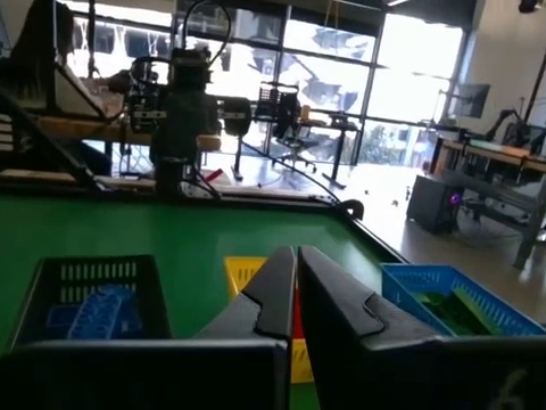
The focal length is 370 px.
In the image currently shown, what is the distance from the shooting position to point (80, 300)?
1.238ft

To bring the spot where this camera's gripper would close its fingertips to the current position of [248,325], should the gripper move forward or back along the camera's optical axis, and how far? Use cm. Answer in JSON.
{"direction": "back", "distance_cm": 4.7}

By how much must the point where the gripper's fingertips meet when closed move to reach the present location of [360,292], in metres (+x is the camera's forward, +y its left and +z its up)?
(-0.033, -0.008, 0.001)

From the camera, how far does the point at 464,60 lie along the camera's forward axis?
403.5 cm

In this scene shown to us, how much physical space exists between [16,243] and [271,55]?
3.74 m

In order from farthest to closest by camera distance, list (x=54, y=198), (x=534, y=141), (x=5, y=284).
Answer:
(x=534, y=141) → (x=54, y=198) → (x=5, y=284)

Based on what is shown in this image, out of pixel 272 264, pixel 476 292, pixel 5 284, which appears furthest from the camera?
pixel 476 292

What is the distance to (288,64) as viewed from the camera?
389.8 cm

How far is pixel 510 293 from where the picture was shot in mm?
2417

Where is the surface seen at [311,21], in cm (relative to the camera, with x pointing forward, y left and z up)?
(381.7, -39.0, 188.5)

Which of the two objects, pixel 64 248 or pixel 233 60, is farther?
pixel 233 60

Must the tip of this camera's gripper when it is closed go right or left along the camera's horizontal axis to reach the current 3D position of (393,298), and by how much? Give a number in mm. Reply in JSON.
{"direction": "right", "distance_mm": 131}

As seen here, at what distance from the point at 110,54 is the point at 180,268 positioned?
3.37 meters

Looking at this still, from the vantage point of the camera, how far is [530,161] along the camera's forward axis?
9.103 feet

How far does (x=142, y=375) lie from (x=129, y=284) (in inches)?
15.42

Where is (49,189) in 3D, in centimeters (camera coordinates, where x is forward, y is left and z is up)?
(67.8, 41.2, 2.8)

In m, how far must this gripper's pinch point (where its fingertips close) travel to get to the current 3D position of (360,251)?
0.56

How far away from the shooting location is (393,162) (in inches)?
167.17

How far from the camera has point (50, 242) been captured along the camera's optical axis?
516mm

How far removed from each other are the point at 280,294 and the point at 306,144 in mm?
4014

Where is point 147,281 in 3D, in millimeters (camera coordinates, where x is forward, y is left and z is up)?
(380, 129, -79)

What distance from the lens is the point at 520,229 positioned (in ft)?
10.70

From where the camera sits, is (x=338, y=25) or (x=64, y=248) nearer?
(x=64, y=248)

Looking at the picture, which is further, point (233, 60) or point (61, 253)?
point (233, 60)

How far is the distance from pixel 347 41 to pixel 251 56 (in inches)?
40.11

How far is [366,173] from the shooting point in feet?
13.49

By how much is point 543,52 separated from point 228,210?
4646 mm
